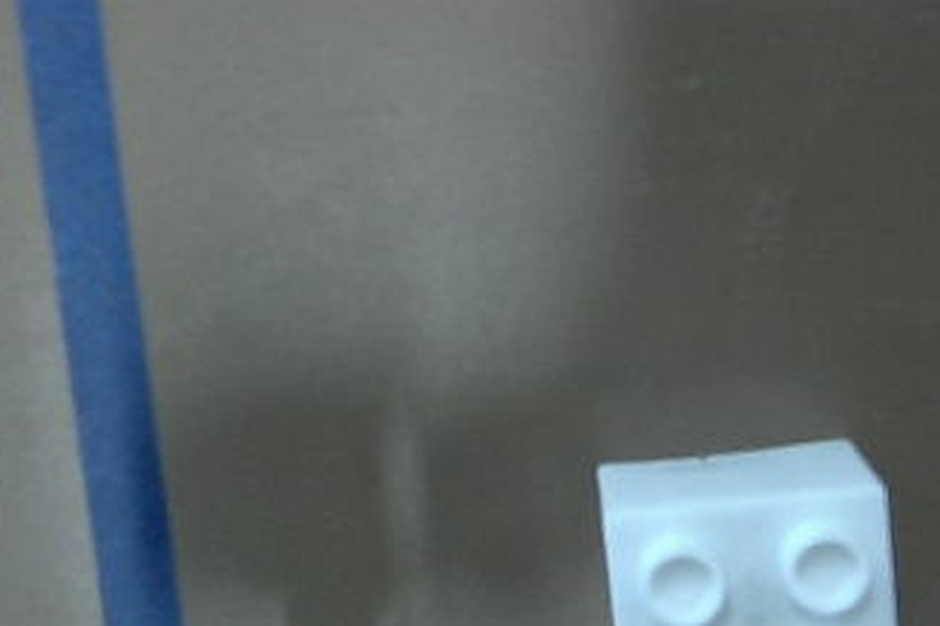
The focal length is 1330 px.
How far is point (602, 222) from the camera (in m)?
0.164
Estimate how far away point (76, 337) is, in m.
0.166
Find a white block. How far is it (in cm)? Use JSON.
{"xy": [748, 564], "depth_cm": 15.3}
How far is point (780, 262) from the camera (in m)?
0.165
